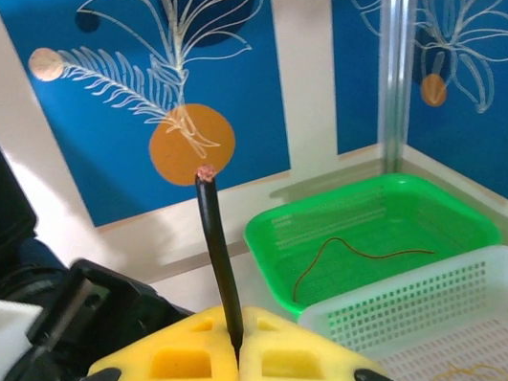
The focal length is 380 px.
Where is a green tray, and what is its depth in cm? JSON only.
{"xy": [358, 216], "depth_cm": 76.9}
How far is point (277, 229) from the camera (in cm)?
73.5
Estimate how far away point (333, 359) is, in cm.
6.7
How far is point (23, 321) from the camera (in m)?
0.140
